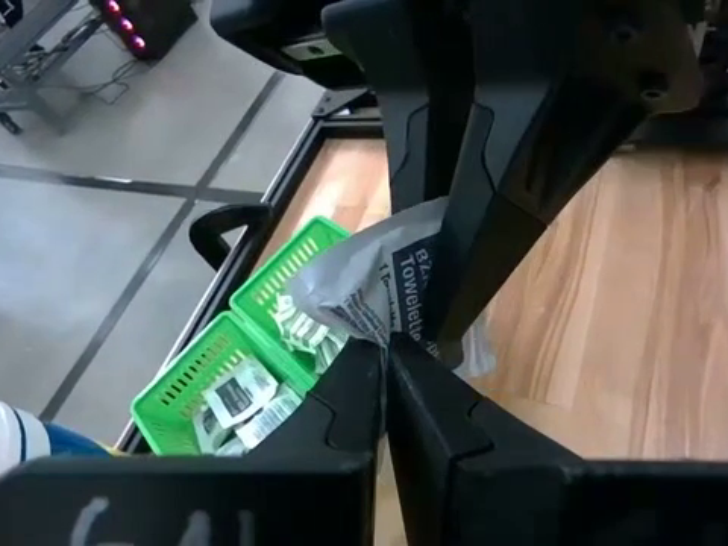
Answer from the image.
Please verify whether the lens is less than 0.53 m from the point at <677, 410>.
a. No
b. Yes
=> b.
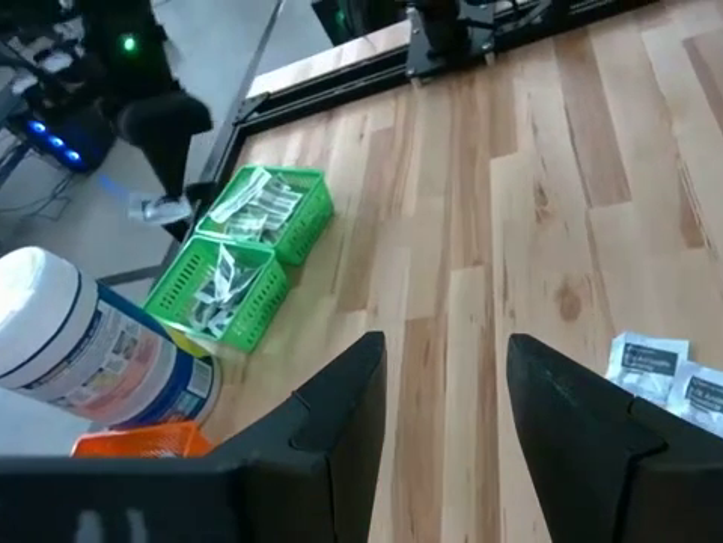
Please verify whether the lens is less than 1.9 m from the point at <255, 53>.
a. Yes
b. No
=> b.
